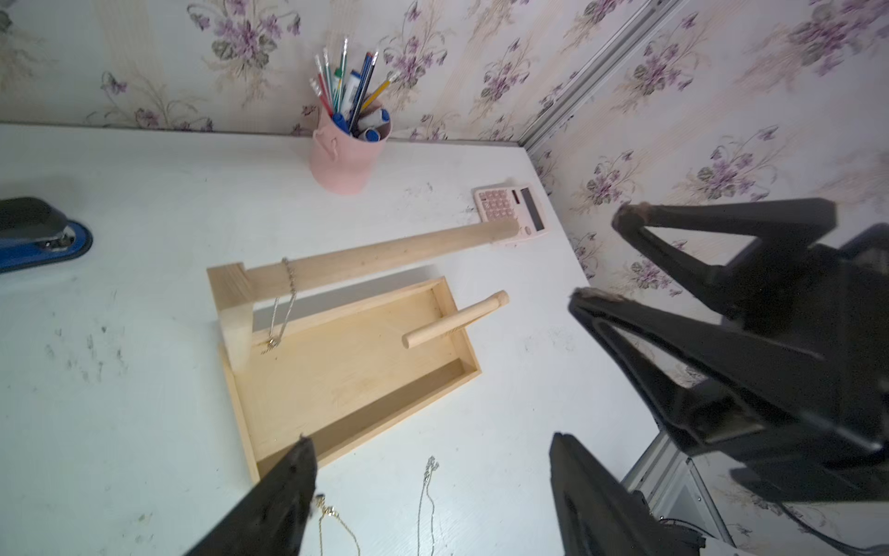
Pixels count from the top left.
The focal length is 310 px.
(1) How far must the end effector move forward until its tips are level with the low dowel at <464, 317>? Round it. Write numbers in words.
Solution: Twenty-three centimetres
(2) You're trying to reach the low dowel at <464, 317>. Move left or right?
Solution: Right
